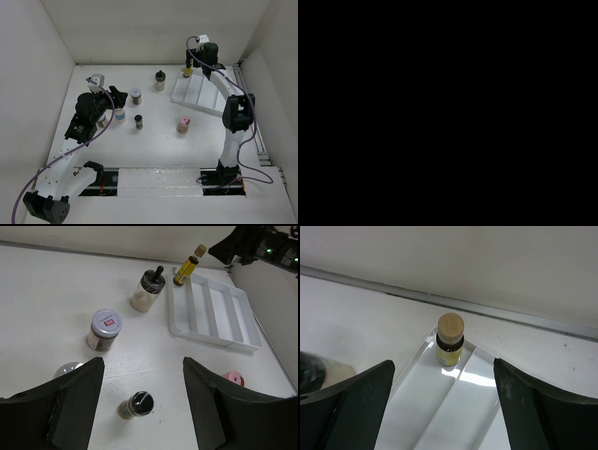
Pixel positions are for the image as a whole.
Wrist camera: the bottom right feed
[request] Where does the yellow bottle @ (450, 342) sit laterally compared with the fingertips (centimeters)?
[reply] 0.6cm to the right
[request] From the tips of the fingers, how far is it to the tray @ (435, 412)?
A) 140.9cm
B) 19.2cm
C) 72.5cm
D) 37.3cm
[reply] B
[request] What's the approach distance from the fingertips to the yellow bottle @ (450, 342)?
A) 9.3cm
B) 17.2cm
C) 31.7cm
D) 5.1cm
[reply] D
